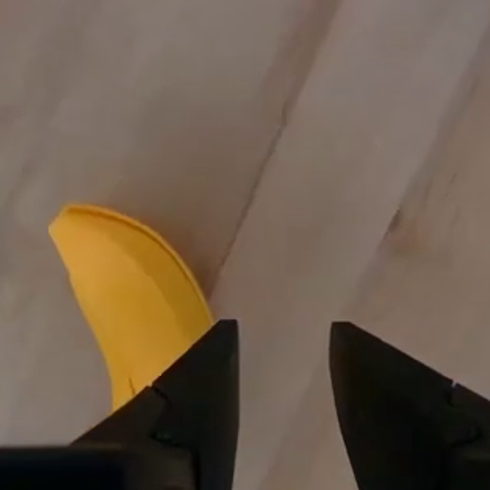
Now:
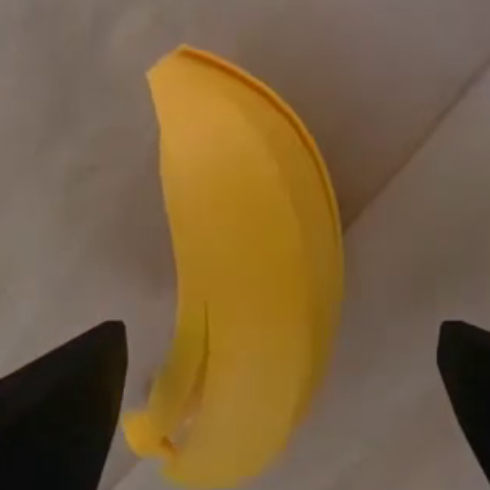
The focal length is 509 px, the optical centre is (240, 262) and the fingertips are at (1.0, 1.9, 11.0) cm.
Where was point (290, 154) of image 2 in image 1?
[158, 265]
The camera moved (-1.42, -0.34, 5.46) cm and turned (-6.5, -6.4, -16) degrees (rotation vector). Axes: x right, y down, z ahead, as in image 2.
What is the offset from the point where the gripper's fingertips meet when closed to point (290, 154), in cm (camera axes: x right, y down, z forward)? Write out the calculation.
Match in image 1: (158, 265)
Lens distortion: small
Without the rotation = (158, 265) rotated by (6.5, 6.4, 16) degrees = (225, 193)
Shift in x = 225 - 290 = -65 px
Pixels from centre = 225 - 240 = -15 px
Depth = (focal length × move right - pixels from centre × move ahead) / shift = (509 × (-1.42) - (-15) × 5.46) / (-65) = (-722.78 - (-81.9)) / (-65) = -640.88 / (-65) = 9.9 cm
Right of the camera = (x - centre x) × depth / focal length = (290 - 240) × 9.9 / 509 = 1.0 cm
Down from the camera = (y - centre y) × depth / focal length = (154 - 262) × 9.9 / 509 = -2.1 cm
From the fingertips = (right, down, depth) - fingertips = (1.0, -2.1, 9.9) - (1.0, 1.9, 11.0) = (0.0, -4.0, -1.1) cm
If I closed now, would that point be between the fingertips? no
